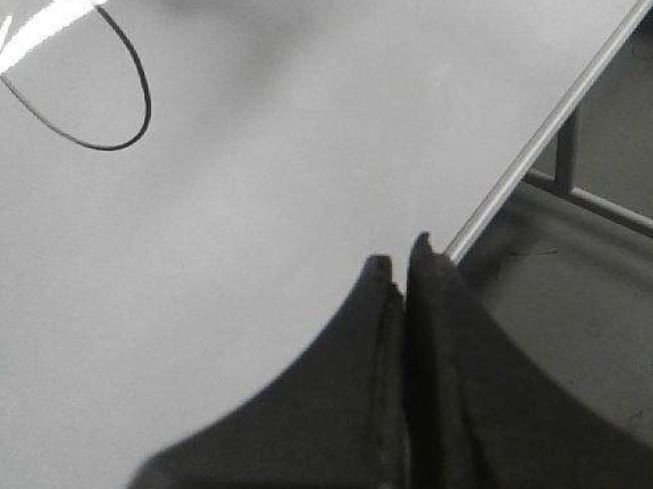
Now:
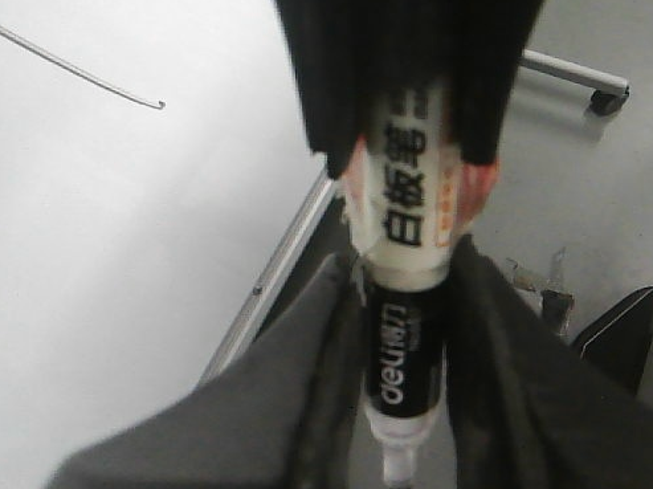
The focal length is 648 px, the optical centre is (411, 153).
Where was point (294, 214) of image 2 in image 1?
hidden
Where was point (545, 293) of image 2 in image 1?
hidden
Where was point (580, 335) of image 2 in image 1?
out of view
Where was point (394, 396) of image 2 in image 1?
moved
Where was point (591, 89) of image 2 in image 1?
out of view
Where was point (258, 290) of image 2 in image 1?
hidden
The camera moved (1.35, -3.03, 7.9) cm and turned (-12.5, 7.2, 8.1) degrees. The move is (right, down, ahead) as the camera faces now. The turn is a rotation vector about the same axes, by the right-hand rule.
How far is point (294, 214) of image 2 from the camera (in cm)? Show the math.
In image 1: hidden, so can't triangulate
Depth by eye ≈ 40.8 cm
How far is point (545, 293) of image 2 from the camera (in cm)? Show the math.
In image 1: hidden, so can't triangulate
Depth by eye ≈ 112.6 cm
